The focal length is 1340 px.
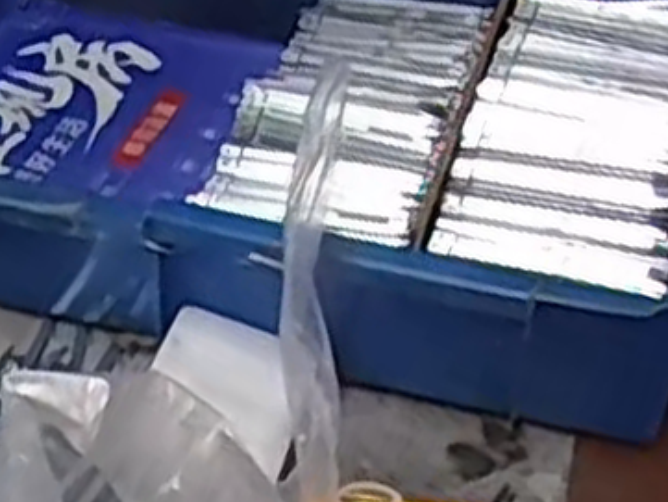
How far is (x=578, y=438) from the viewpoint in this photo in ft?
1.739

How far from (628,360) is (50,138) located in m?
0.323

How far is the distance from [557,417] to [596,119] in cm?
13.4

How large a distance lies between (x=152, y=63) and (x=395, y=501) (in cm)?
34.8

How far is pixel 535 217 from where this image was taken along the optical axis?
0.544 metres

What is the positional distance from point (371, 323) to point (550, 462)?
91mm

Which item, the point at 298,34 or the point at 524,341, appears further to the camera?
the point at 298,34

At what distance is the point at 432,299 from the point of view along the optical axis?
491 millimetres

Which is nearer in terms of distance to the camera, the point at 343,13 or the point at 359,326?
the point at 359,326

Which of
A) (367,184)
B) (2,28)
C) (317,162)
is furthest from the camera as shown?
(2,28)

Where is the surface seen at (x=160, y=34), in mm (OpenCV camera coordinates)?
(-100, -124, 758)

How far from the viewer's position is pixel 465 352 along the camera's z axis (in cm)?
50.8

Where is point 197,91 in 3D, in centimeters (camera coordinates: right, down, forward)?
(-7.5, -8.7, 72.5)

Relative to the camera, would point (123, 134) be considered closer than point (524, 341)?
No

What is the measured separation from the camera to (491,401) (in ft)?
1.753

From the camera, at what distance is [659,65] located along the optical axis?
63.0 centimetres

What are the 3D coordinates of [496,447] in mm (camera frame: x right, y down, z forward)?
(63, 75, 531)

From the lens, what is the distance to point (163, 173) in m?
0.662

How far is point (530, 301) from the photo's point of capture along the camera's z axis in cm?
48.4

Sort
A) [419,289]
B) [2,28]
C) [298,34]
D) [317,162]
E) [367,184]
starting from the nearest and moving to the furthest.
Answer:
[317,162] < [419,289] < [367,184] < [298,34] < [2,28]

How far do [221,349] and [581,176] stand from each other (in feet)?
0.544

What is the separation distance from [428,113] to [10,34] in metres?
0.280

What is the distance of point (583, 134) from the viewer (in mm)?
577
